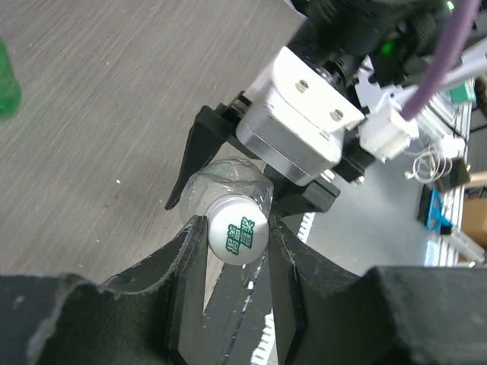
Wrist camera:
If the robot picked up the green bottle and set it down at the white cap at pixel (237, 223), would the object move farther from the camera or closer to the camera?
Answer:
closer
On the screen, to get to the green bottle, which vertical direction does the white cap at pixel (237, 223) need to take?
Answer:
up
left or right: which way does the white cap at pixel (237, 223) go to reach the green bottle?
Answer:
left
